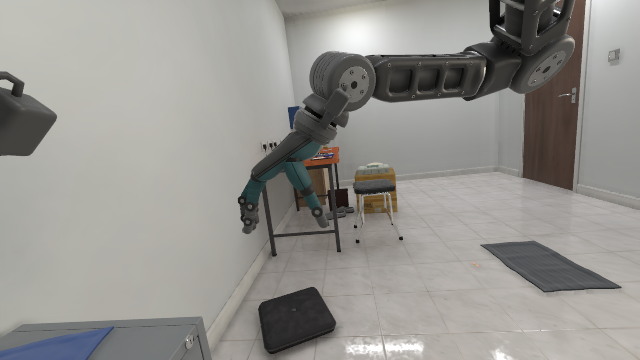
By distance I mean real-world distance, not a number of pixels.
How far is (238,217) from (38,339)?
115.6 cm

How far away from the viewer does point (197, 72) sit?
1.32 metres

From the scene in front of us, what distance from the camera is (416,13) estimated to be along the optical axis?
371.5cm

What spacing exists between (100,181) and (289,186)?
2427 mm

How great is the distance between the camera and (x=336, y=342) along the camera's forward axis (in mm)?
1156

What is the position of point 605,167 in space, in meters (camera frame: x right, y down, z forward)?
(2.652, -0.116, 2.368)

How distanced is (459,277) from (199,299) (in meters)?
1.42

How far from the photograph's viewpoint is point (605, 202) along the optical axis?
7.725 feet

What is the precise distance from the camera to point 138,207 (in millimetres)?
869

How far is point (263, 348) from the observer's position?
1.17m

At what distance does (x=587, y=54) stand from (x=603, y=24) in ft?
0.82

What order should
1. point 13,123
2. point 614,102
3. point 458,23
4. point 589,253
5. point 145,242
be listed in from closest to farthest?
point 13,123 < point 145,242 < point 589,253 < point 614,102 < point 458,23

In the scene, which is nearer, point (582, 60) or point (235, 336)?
point (235, 336)

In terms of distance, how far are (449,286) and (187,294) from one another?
53.19 inches

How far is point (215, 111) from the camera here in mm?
1470

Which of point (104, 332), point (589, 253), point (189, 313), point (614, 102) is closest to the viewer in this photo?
point (104, 332)

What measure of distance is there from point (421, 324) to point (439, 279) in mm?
405

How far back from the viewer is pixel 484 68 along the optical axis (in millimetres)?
397

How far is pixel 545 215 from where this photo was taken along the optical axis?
2229 mm

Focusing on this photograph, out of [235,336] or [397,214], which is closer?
[235,336]

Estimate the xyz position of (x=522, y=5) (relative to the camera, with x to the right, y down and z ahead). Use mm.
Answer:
(270, -233, 340)

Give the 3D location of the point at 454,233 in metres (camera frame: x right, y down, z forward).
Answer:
(1.103, 0.439, 2.091)
